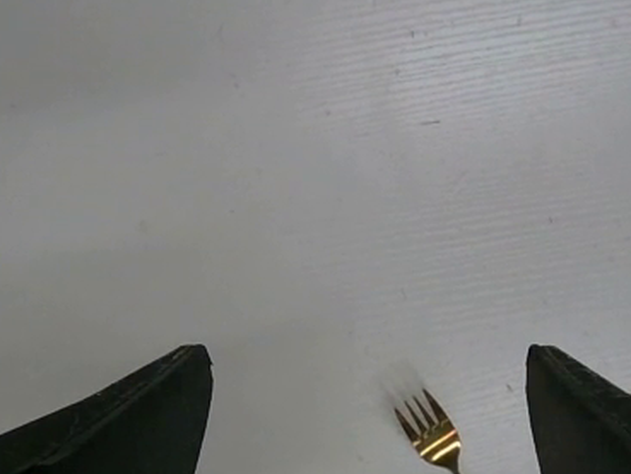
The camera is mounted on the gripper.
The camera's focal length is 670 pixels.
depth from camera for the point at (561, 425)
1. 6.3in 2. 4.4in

2

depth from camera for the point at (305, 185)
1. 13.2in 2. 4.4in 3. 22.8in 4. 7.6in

1

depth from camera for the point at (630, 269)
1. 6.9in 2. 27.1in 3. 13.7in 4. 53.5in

3

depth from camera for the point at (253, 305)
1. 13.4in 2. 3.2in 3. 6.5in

1

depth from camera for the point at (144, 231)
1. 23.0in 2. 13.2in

2

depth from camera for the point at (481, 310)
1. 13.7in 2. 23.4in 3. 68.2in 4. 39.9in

1

